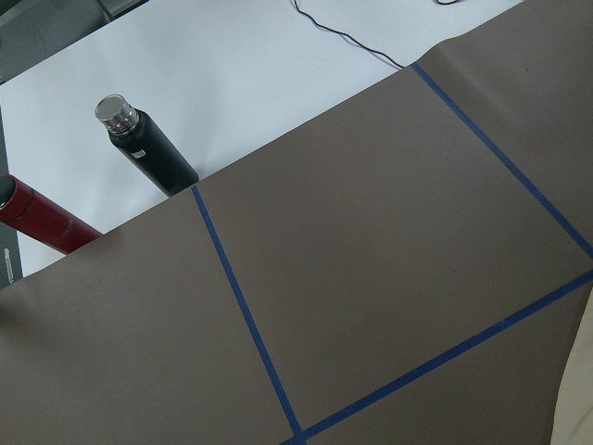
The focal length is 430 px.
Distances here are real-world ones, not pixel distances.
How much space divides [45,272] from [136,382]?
256 millimetres

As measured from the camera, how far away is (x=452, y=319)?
0.510 m

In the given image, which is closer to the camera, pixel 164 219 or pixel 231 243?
pixel 231 243

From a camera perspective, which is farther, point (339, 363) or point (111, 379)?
point (111, 379)

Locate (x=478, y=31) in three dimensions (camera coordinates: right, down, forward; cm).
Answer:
(28.8, -30.6, 68.1)

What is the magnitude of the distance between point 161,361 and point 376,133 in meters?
0.442

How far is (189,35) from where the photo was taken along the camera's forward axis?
101.1cm

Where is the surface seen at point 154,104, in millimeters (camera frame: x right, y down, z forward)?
(-311, -263, 939)

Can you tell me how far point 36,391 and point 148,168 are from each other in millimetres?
362

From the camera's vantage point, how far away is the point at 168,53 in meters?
1.001

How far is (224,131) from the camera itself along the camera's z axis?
2.809ft

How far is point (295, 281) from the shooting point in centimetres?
57.7

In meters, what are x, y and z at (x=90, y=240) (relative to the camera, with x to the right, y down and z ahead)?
(-0.351, 0.026, 0.732)

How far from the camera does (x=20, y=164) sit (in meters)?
0.959

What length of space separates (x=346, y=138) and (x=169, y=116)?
44.3 centimetres

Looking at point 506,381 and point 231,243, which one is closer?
point 506,381

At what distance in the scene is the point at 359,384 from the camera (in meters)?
0.504

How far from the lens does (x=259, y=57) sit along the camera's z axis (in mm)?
924

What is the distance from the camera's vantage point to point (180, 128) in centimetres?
88.8

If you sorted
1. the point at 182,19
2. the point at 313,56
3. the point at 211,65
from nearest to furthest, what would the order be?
the point at 313,56
the point at 211,65
the point at 182,19

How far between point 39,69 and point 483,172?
1.098m

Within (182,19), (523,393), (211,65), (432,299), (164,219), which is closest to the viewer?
(523,393)

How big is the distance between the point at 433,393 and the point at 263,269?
262mm
